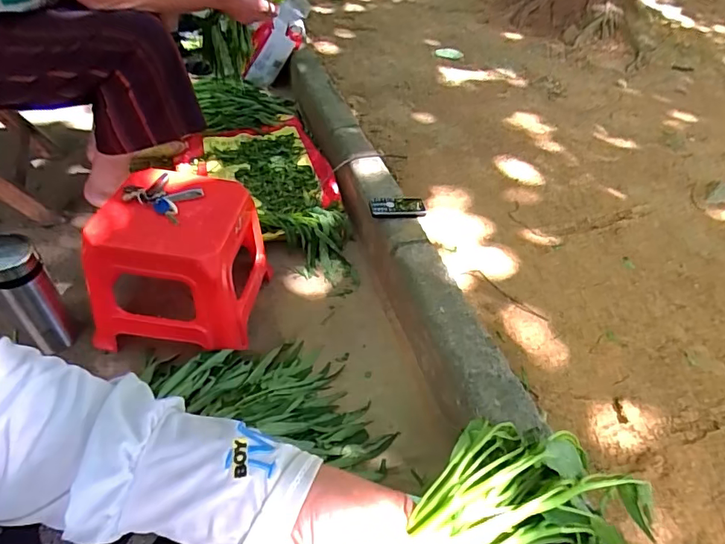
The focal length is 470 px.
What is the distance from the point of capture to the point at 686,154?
4.917ft

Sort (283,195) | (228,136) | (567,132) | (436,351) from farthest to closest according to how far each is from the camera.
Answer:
(567,132) > (228,136) > (283,195) > (436,351)

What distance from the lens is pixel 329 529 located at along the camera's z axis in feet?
0.79

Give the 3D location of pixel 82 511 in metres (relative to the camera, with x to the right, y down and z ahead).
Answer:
(-0.135, 0.116, 0.226)

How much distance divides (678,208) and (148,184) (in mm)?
1319

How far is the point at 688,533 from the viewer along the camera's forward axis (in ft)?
2.19

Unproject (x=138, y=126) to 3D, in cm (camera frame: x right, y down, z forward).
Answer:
(-45.0, -29.1, 93.9)

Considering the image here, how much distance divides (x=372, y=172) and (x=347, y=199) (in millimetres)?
91

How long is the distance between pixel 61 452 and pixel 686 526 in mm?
805

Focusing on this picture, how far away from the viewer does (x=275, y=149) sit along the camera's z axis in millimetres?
1338

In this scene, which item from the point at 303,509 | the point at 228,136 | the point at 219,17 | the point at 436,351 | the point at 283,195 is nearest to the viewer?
the point at 303,509

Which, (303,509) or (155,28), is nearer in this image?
(303,509)

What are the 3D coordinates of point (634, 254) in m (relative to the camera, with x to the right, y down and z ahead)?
(0.647, -0.042, 1.110)

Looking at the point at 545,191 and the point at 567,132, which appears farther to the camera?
the point at 567,132

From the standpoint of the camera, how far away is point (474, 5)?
2.40m

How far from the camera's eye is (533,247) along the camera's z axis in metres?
1.09

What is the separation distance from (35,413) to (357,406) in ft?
2.09

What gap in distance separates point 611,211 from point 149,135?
1133mm

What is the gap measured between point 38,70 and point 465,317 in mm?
856

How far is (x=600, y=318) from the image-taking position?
3.118 feet

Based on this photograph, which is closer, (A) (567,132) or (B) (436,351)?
(B) (436,351)

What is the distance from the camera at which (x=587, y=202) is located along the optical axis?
1.25m

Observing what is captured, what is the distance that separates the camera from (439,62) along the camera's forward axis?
6.026 ft
